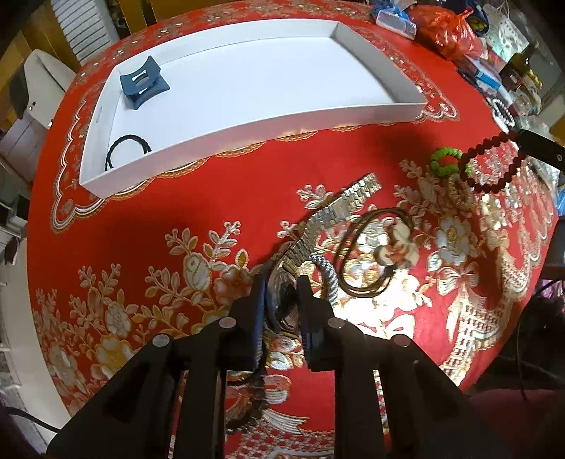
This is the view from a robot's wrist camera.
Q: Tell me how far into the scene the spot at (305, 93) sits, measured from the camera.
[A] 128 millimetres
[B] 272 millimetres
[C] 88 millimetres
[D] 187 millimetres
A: D
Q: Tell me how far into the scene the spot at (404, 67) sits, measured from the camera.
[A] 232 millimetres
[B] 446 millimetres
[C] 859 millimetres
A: A
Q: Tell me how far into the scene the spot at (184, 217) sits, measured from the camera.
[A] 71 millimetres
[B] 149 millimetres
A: B
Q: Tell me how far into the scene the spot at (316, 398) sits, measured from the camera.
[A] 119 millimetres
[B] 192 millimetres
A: A
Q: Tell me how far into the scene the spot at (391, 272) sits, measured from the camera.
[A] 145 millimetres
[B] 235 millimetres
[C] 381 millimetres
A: A
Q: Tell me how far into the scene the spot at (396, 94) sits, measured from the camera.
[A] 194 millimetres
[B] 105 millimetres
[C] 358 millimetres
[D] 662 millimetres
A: A
